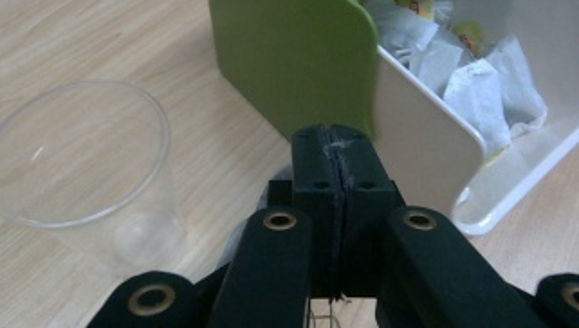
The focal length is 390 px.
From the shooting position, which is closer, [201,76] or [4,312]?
[4,312]

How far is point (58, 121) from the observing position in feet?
0.574

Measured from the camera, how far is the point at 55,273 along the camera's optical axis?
0.218 m

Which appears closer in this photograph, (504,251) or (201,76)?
(504,251)

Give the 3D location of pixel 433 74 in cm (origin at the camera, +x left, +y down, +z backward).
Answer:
(-8.2, -5.1, -22.0)

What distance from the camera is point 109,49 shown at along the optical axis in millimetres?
314

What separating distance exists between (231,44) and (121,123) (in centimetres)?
9.8

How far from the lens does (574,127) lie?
220 millimetres

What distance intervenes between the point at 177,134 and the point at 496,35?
22.2 cm

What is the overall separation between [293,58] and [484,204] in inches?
5.06

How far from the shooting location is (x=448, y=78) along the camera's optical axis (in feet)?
0.743

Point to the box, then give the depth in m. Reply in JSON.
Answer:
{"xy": [421, 132], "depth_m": 0.161}

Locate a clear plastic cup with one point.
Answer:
(78, 170)

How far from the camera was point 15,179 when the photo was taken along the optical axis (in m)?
0.160

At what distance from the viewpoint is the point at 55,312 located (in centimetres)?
20.7

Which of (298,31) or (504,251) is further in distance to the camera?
(504,251)

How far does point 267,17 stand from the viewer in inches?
8.01

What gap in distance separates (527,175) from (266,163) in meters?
0.150

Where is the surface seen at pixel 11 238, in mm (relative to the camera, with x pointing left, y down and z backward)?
(162, 43, -229)
